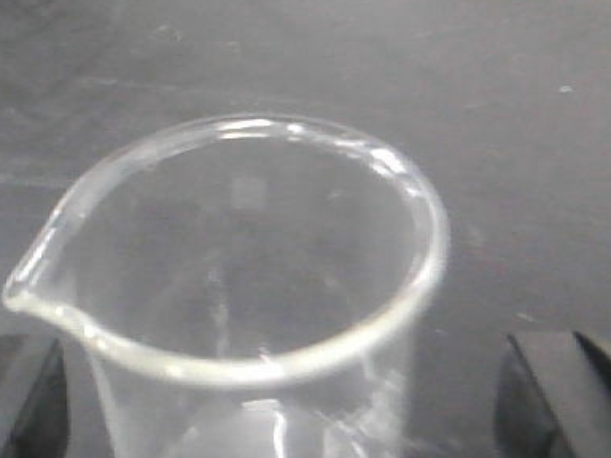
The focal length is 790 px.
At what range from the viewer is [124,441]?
157 mm

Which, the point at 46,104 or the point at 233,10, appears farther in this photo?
the point at 233,10

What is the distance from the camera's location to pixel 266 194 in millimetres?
229

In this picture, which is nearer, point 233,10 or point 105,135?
point 105,135

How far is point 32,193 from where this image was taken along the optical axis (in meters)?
0.233

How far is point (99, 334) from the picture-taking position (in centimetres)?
13.3

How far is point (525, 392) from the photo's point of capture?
0.325 ft

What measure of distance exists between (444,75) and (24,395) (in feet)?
0.728

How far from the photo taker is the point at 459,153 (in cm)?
24.6

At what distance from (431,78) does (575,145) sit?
0.058m

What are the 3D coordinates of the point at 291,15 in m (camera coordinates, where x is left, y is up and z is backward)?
(0.006, 0.089, -0.323)

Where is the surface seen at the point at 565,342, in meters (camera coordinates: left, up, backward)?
(-0.034, -0.015, -0.104)

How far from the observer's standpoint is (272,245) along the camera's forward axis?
0.701 feet

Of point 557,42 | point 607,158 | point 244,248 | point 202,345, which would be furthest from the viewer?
point 557,42

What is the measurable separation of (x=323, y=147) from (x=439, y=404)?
0.100 meters

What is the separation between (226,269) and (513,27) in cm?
17.3

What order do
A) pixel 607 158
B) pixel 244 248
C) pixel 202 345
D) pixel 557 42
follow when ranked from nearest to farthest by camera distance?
pixel 202 345 → pixel 244 248 → pixel 607 158 → pixel 557 42

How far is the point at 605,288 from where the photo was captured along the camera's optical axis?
0.658 ft

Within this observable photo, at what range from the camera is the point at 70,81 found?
11.15 inches

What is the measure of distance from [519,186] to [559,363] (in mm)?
140

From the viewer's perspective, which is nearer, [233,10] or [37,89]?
[37,89]

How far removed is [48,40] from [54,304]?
0.162 meters

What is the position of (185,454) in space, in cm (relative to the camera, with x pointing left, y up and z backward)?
(2.2, -4.2, -14.8)
